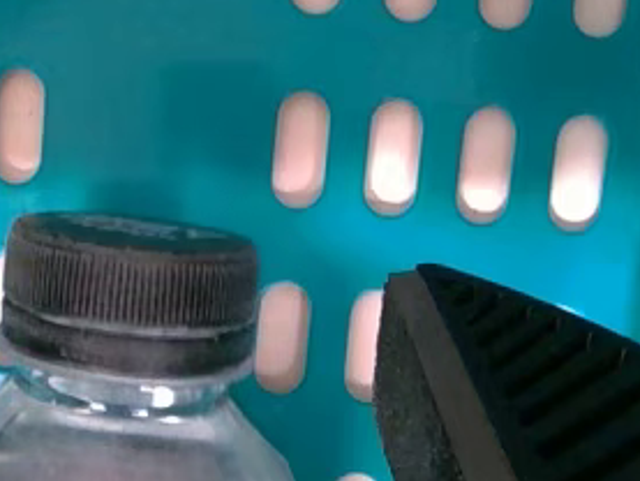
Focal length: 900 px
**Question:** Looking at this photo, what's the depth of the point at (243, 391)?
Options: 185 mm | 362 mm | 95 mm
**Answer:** 185 mm

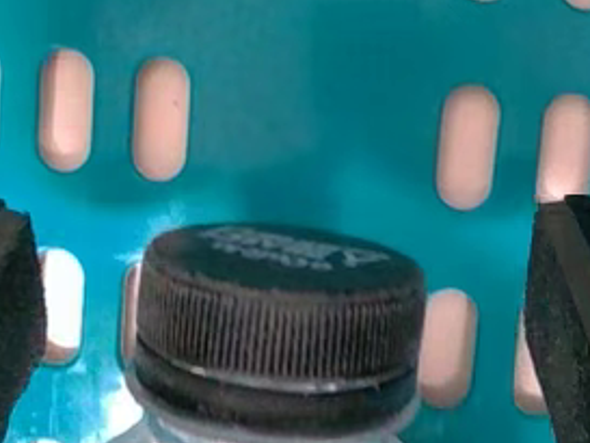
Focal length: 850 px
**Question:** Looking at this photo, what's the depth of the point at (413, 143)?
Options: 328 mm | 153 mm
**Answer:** 153 mm

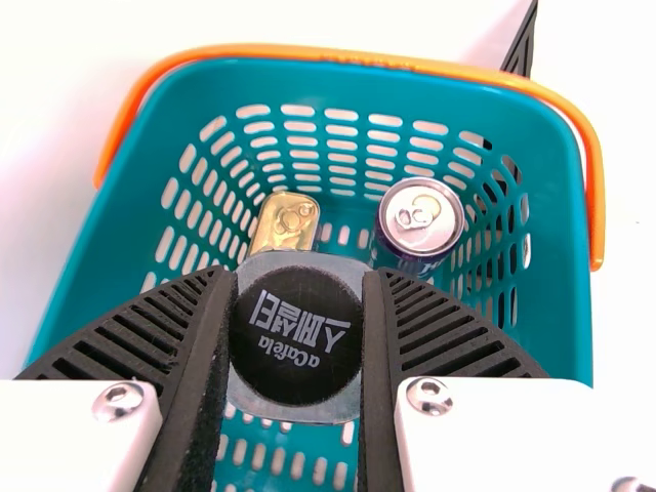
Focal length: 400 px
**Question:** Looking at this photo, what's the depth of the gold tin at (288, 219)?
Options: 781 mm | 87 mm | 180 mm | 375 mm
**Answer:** 375 mm

